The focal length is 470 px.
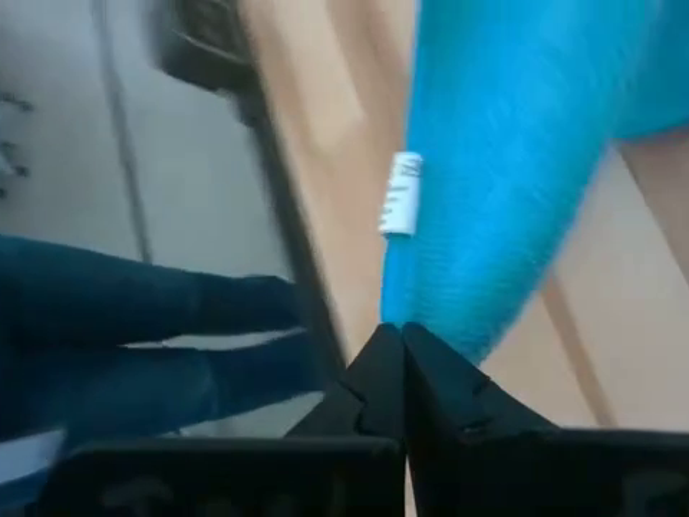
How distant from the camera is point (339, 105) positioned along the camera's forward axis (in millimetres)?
240

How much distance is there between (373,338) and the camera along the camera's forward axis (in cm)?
9.6

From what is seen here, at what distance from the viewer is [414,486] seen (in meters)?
0.085

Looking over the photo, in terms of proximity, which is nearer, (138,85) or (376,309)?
(376,309)

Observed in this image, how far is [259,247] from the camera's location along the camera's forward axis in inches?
58.77

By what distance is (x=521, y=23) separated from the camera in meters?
0.108

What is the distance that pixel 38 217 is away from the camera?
262.2 cm

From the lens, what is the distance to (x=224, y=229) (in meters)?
1.602

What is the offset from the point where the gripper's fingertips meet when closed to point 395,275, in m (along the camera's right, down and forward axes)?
(0.002, -0.015, 0.009)

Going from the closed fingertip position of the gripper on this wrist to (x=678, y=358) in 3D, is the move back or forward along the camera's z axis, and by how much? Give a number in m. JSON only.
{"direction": "forward", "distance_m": 0.041}

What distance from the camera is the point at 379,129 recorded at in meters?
0.225

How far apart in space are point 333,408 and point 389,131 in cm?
17.7

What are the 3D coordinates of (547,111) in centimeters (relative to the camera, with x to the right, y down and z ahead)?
(4.7, -3.4, 10.7)

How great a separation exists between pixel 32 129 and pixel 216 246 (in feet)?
6.247

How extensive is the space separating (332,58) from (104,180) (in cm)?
222.7

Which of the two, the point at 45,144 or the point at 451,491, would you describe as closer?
the point at 451,491

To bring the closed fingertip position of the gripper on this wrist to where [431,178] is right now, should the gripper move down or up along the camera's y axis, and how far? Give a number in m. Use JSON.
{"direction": "up", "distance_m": 0.039}

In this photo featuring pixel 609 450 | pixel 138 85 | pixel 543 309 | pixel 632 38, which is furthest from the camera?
pixel 138 85

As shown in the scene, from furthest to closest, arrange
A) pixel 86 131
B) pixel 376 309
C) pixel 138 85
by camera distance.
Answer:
pixel 86 131, pixel 138 85, pixel 376 309

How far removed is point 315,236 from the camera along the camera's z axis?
248 mm

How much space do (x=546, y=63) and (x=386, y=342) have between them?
0.240 ft

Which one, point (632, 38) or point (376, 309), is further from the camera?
point (376, 309)

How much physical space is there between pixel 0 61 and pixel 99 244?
1.923 m

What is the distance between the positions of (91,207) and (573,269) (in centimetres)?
243.6

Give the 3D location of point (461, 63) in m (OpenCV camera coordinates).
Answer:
(0.029, -0.047, 0.113)

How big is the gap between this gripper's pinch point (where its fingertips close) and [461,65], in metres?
0.068

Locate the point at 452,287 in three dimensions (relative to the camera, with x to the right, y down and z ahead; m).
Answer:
(0.026, 0.007, 0.112)
